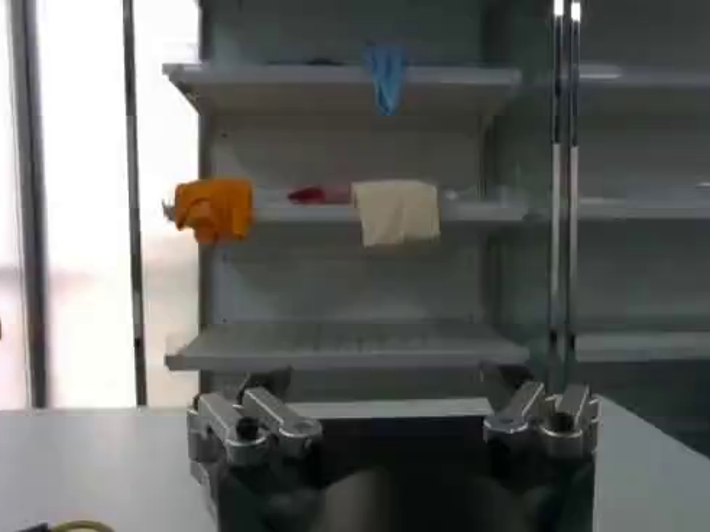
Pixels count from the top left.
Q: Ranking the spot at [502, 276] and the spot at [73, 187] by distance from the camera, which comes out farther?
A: the spot at [73, 187]
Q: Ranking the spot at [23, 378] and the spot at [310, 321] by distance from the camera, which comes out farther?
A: the spot at [23, 378]
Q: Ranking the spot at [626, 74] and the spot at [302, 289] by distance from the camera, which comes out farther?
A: the spot at [302, 289]
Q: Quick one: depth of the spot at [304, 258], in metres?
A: 1.53 m
